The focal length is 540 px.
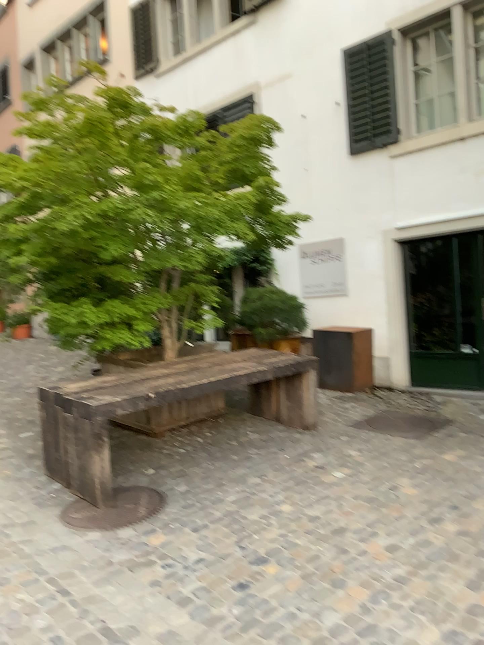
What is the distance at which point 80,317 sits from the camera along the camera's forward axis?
14.8ft

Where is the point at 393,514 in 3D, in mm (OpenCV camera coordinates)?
(966, 1244, 3459)

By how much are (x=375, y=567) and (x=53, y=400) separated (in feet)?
8.69

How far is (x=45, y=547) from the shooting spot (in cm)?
322

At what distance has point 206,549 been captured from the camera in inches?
123

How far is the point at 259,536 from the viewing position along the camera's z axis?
3.24 metres

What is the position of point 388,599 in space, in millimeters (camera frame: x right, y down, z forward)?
(691, 1328, 2559)

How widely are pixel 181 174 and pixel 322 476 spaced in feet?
8.95

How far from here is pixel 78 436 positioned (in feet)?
12.9

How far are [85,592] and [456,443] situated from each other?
341cm

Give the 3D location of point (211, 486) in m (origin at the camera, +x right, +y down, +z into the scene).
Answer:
(-0.23, 1.24, 4.02)

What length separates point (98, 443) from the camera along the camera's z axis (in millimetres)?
3807

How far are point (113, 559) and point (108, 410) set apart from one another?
111 cm

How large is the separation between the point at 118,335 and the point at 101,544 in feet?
6.53

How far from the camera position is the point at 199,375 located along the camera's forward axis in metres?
4.62

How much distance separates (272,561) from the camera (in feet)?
9.68

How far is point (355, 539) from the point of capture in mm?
3152
